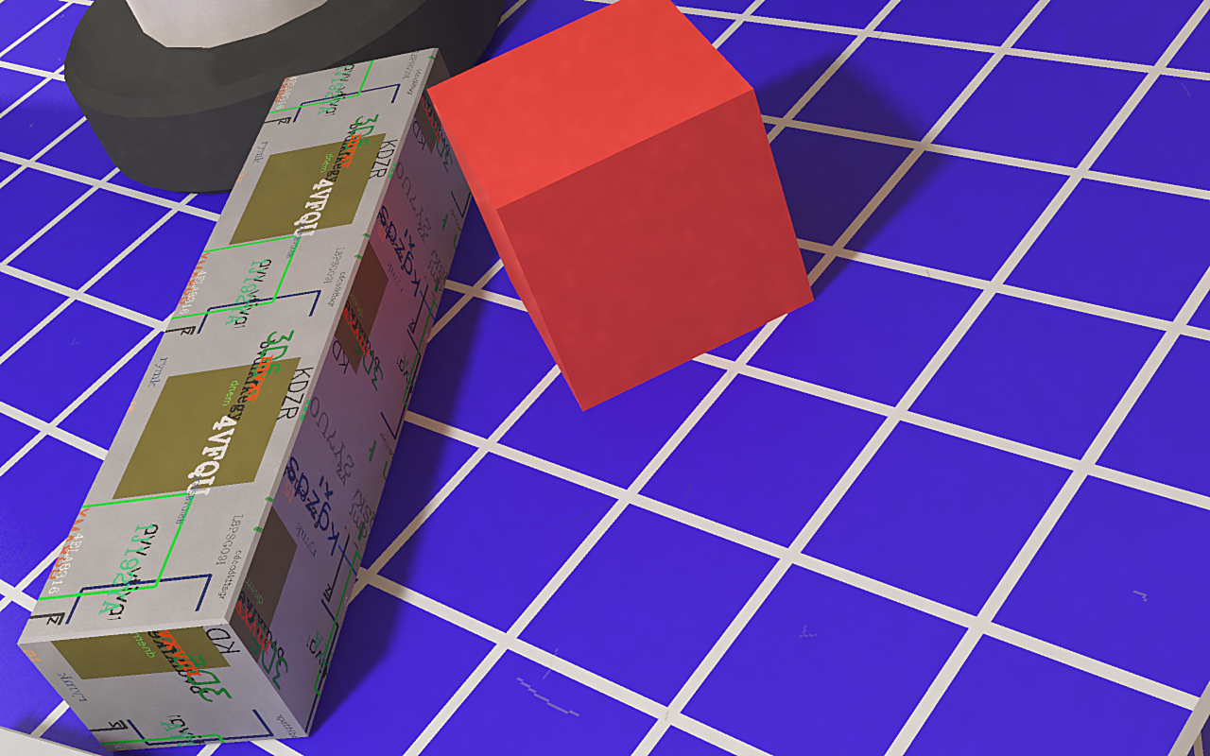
**Identify the one closer to the camera: point x=276, y=455 or point x=348, y=216.**
point x=276, y=455

**For this image, determine the depth of the box seen at x=262, y=426. Answer in metres.**
0.342 metres

**Which object, point x=437, y=209 or the block seen at x=627, y=193, has more distance to the camera?**
point x=437, y=209

**If I'm looking through this camera, how far away is point x=899, y=472? Answer in metres.**
0.332 metres

**Give the depth of point x=160, y=521 relative to the camera. Answer in metres.**
0.330 metres

**please estimate depth for point x=825, y=495
Answer in metres.**
0.333 metres

**Could you estimate how far point x=460, y=111 is from the camera? Answer in metres.**
0.369 metres

